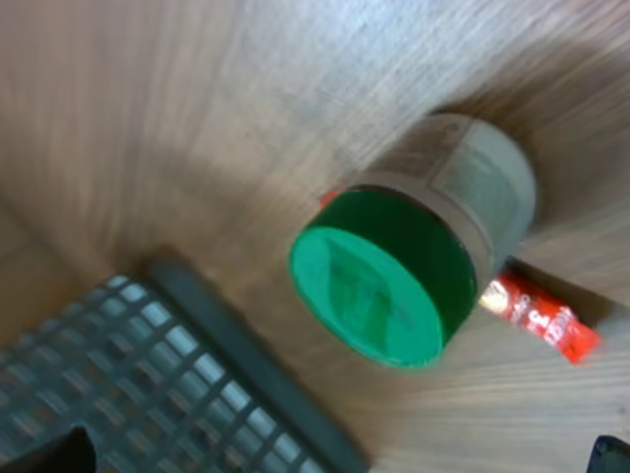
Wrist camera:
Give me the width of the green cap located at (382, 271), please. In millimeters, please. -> It measures about 58mm.
